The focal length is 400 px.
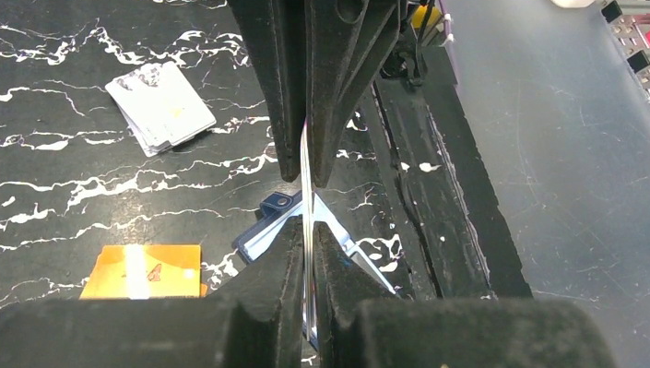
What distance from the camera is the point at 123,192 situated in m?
0.385

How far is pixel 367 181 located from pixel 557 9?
0.519 metres

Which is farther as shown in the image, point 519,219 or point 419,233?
point 519,219

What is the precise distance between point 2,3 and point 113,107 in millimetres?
169

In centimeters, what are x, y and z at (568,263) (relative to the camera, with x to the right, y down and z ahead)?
(31.1, 10.1, 51.4)

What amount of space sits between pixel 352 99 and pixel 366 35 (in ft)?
0.083

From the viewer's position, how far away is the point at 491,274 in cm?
47.3

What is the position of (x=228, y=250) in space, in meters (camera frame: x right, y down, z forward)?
(-0.097, 0.066, 0.396)

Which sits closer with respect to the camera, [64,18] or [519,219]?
[64,18]

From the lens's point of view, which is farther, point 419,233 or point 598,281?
point 598,281

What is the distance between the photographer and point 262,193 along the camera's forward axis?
427 mm

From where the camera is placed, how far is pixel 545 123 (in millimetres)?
591

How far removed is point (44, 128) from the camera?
0.383 metres

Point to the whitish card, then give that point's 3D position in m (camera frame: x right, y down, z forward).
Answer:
[159, 105], at (-0.172, -0.082, 0.410)

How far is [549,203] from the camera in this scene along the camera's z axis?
0.539m

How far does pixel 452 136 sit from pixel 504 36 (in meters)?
0.231

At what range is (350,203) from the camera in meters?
0.454

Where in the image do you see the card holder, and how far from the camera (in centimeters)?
(254,236), 39.6 centimeters

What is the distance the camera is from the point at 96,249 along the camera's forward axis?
0.361 metres
